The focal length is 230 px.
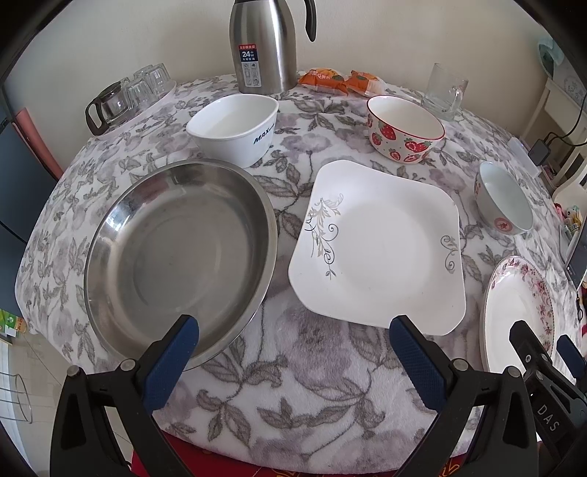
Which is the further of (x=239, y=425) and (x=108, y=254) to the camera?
(x=108, y=254)

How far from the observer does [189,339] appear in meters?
0.09

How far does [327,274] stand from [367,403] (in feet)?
0.40

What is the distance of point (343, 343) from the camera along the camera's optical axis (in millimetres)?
178

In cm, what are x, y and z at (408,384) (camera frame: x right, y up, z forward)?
(10.4, -11.9, 15.7)

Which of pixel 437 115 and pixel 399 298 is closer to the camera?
pixel 399 298

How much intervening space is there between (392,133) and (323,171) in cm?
10.4

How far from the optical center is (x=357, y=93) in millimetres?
348

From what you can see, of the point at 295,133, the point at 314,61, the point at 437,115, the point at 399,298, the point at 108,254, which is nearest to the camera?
the point at 399,298

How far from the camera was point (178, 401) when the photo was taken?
155 mm

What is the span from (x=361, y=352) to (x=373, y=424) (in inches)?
2.79

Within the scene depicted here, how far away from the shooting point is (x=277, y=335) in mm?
184

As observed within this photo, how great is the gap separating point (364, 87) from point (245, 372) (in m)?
0.47

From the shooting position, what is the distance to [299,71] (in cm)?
44.0

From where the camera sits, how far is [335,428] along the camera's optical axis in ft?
0.47

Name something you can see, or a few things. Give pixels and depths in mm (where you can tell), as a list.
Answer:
- tray [135, 120]: 365 mm
- red emblem [503, 224]
- clear glass mug [444, 92]
- black handle [310, 22]
- round stainless-steel basin [176, 253]: 221 mm
- strawberry-patterned bowl [405, 128]

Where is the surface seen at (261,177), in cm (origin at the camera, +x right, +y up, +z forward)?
(-3.8, 9.0, 26.1)

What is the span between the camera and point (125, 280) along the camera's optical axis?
8.19 inches
